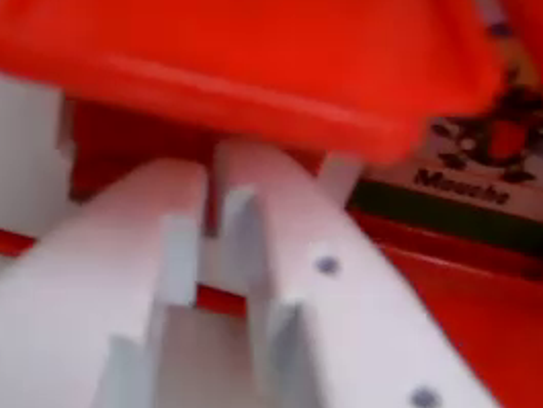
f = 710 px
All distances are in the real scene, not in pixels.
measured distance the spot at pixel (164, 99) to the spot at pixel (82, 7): 8 mm
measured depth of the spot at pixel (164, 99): 38 mm
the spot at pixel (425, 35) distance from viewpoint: 47 mm
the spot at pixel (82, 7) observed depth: 40 mm
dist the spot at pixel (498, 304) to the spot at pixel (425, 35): 48 mm
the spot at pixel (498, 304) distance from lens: 87 mm
